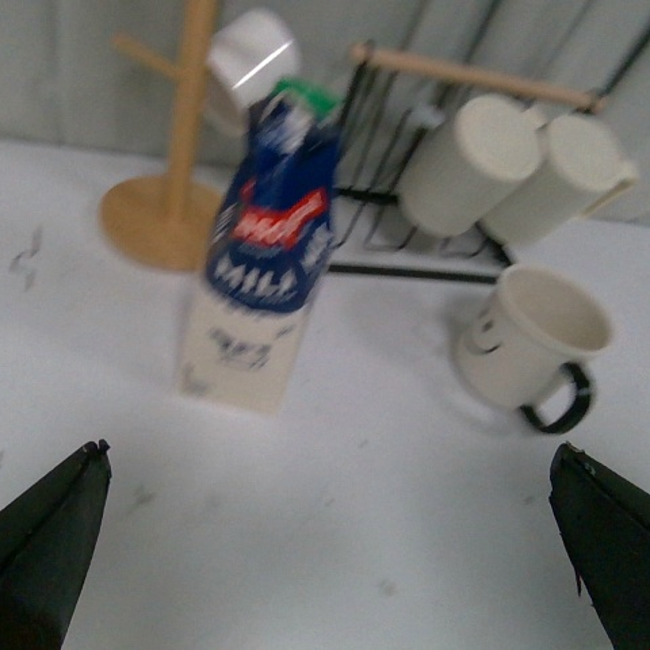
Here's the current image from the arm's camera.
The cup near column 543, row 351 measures 85 millimeters across.
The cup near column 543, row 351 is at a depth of 379 millimeters.
